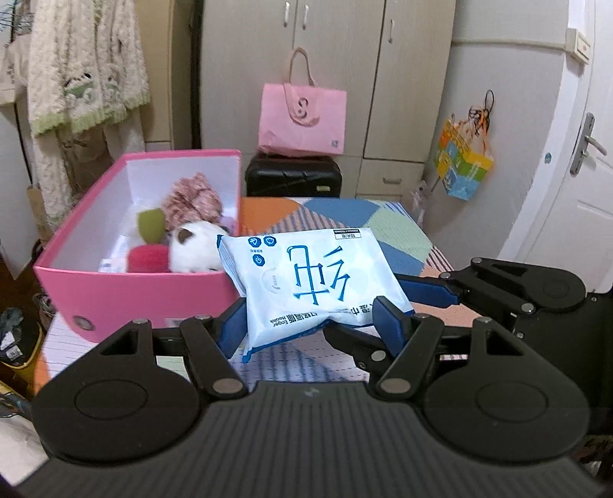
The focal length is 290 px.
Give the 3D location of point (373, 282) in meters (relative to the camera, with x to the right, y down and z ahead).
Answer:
(0.042, 0.030, 0.182)

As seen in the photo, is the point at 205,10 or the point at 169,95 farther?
the point at 169,95

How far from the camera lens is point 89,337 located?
0.224 metres

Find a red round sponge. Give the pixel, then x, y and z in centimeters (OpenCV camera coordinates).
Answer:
(148, 259), at (-19.8, 2.8, 31.0)

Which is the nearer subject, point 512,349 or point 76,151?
point 512,349

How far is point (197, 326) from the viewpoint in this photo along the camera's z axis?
9.0 centimetres

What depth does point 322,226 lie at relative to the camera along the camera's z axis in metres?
0.475

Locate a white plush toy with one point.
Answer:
(192, 249)

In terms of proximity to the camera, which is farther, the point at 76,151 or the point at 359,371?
the point at 76,151

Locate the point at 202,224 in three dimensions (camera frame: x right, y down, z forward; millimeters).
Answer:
(-114, -13, 292)

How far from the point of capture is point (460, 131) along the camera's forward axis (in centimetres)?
88.4

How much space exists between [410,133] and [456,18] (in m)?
0.652

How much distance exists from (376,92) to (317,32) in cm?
34.8

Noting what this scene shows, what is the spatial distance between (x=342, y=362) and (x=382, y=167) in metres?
1.144

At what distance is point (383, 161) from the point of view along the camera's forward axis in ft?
4.135

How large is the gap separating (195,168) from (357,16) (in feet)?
3.072

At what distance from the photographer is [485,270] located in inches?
6.43

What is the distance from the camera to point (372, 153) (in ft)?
4.022

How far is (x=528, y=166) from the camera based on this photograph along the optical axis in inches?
25.96

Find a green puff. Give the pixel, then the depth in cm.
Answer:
[151, 224], 33.0 cm

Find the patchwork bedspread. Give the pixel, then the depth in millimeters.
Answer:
(399,234), 481 millimeters
